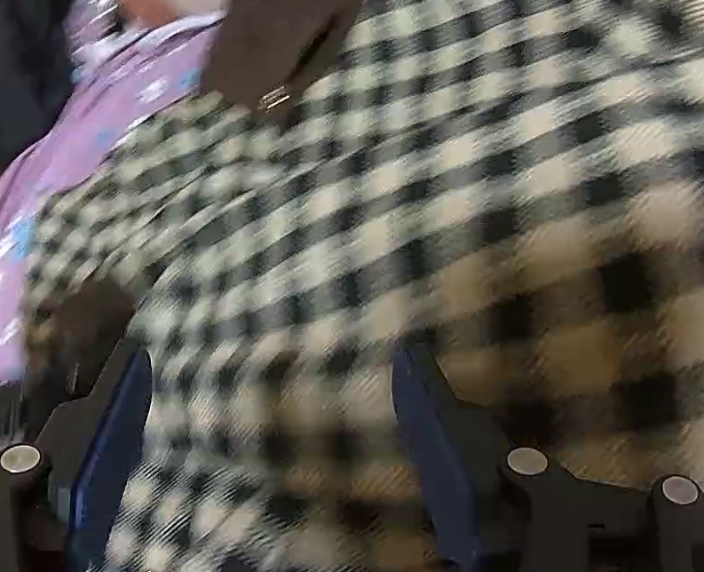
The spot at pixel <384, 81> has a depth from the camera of 261 mm.
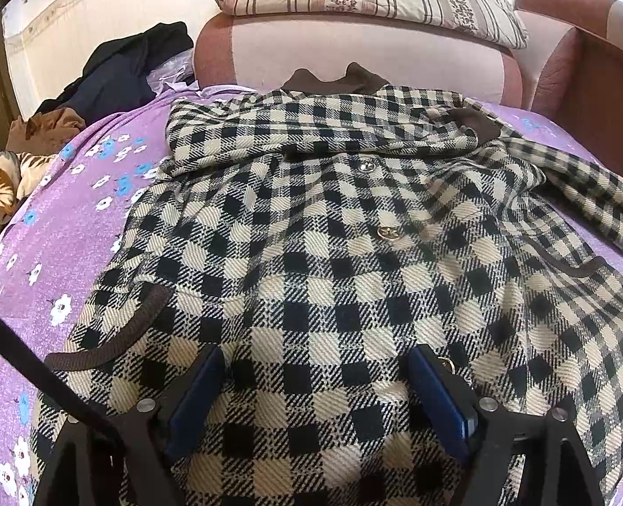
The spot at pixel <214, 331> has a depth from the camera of 131 mm.
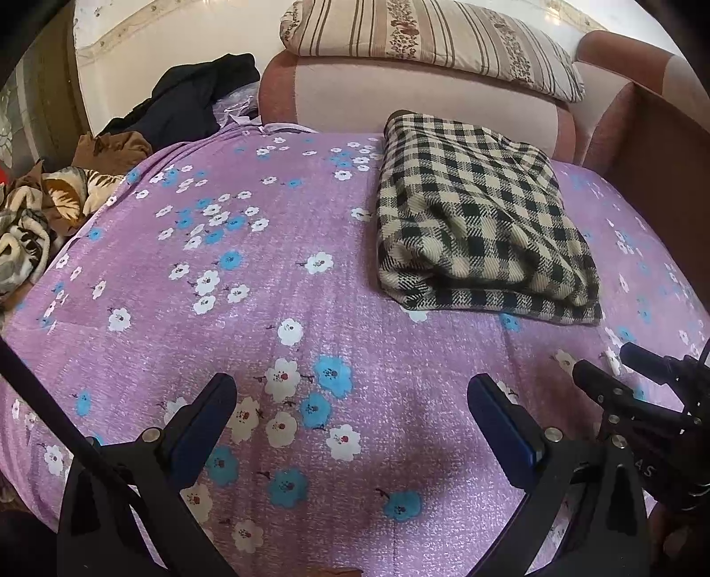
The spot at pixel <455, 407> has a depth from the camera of 150 mm.
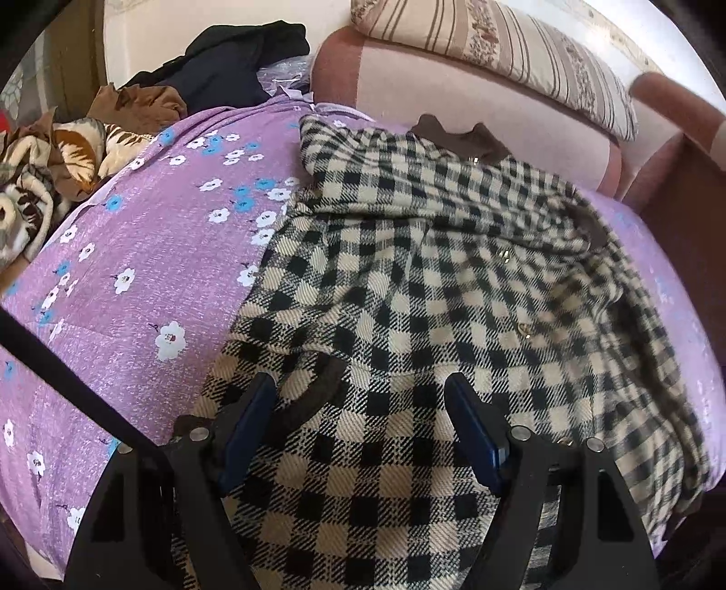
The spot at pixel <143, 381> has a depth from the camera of 127 mm.
